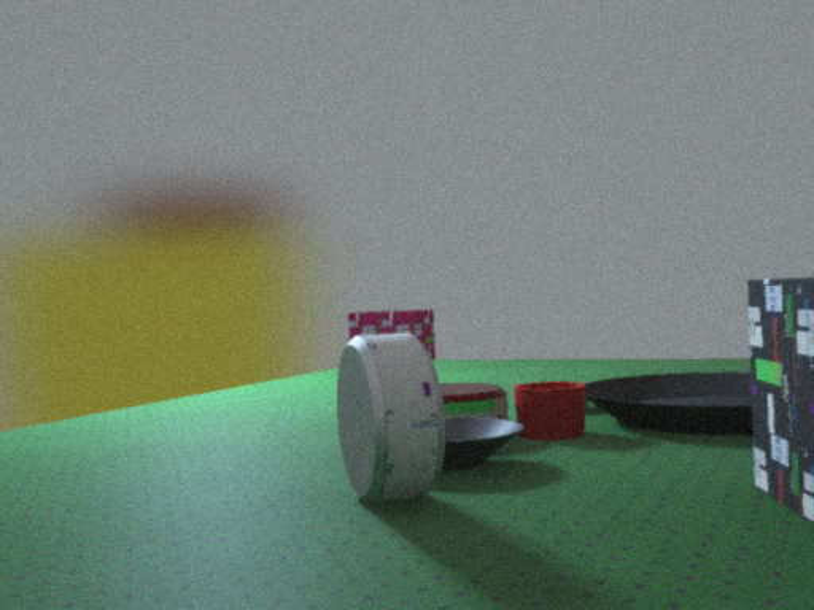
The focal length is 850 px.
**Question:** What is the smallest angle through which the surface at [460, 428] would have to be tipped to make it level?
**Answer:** 40°

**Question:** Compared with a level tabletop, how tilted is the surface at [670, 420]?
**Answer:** 36°

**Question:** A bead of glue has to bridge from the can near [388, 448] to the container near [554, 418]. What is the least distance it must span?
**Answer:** 14.0 cm

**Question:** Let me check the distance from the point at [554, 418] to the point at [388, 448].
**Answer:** 21.7 cm

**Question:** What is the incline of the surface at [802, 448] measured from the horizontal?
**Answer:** 90°

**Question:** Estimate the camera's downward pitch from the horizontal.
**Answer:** 1°

